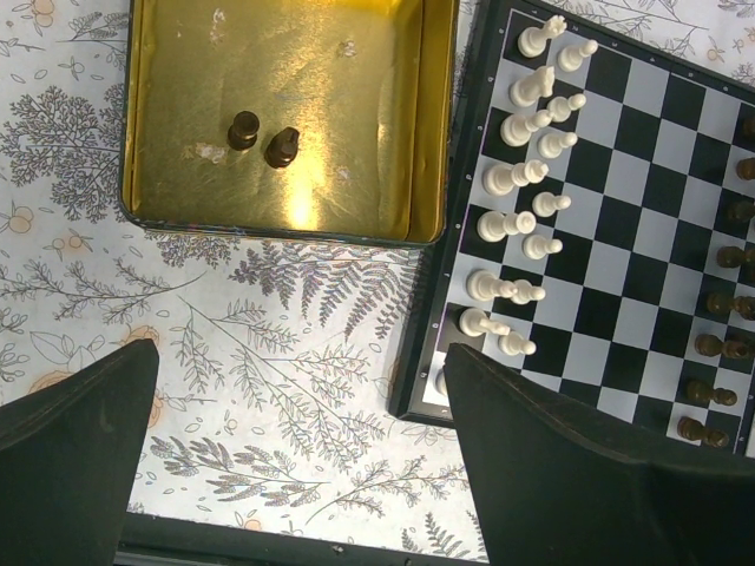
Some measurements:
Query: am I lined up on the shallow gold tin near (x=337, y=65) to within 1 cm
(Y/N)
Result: N
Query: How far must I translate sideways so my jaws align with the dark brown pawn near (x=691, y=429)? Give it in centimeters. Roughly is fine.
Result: That's 27 cm right.
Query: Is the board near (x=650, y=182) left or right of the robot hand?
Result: Hmm, right.
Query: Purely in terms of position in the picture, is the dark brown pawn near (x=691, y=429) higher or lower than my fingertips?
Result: In the picture, the dark brown pawn near (x=691, y=429) appears lower than the fingertips.
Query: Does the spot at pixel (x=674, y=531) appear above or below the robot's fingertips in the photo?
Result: In the photo, the spot at pixel (x=674, y=531) is below the robot's fingertips.
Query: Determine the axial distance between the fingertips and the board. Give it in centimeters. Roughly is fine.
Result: Close to 20 cm.
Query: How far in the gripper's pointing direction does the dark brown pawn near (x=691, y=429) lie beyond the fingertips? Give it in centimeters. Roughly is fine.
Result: Roughly 7 cm ahead of the tips.
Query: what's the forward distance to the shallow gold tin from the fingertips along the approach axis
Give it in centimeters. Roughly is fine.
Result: Still 22 cm.
